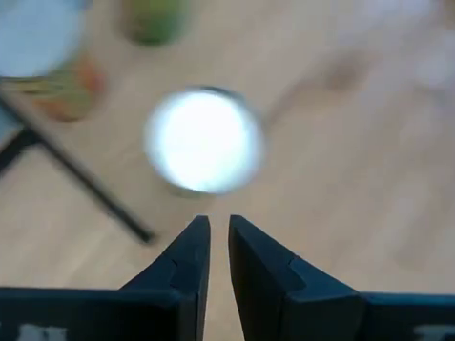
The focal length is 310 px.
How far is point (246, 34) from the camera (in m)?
0.30
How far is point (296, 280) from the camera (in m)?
0.06
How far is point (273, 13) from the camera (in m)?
0.30
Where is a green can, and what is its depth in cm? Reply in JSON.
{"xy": [154, 17], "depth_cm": 25.7}
